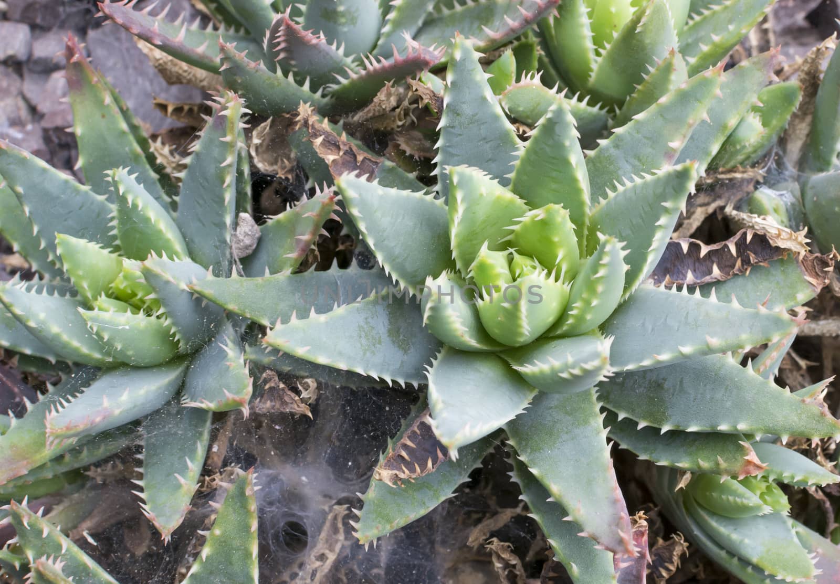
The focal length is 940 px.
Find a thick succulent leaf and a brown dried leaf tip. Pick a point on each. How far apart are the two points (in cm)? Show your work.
Thick succulent leaf: pixel (292, 293), depth ≈ 36.2 cm
Brown dried leaf tip: pixel (412, 454), depth ≈ 34.3 cm
Offset in the image plane ≈ 7.5 cm
Depth offset = 36.2 - 34.3 = 1.9 cm
Straight-line distance = √(offset in the image plane² + depth offset²) = √(7.5² + 1.9²) = 7.7 cm
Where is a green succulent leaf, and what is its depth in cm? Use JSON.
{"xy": [685, 327], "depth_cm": 32.7}
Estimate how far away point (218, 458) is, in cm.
40.4
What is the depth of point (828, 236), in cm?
42.9
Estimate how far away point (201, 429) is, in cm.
37.8
